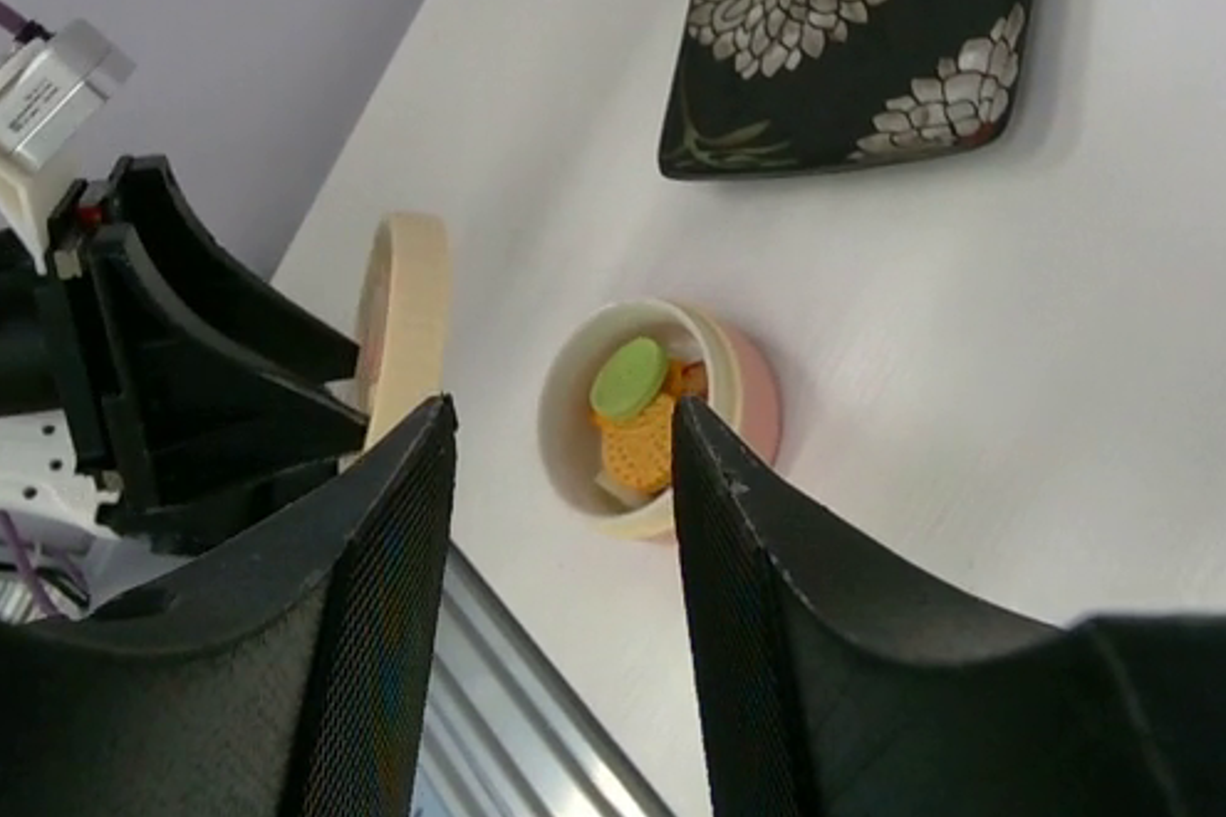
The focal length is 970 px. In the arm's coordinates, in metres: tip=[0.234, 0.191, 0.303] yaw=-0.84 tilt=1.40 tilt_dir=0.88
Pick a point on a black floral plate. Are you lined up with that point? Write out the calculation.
Black floral plate: at (855, 38)
Going straight down, the gripper lands at: (1083, 615)
Error right in the picture ≈ -0.043 m
Error up in the picture ≈ 0.282 m
Picture right, in the arm's axes = (cos(yaw), sin(yaw)) = (cos(-0.84), sin(-0.84)) = (0.667, -0.745)
Picture up, in the arm's axes = (-sin(yaw), cos(yaw)) = (0.745, 0.667)
Move = error right · picture right + error up · picture up = -0.043 · (0.667, -0.745) + 0.282 · (0.745, 0.667) = (0.181, 0.220) m
Target = tip + move = (0.234, 0.191) + (0.181, 0.220) = (0.415, 0.411) m
Length of the move = √(0.181² + 0.220²) = 0.285 m
Lined up (within 0.02 m)? 0.285 ≥ 0.02, so no
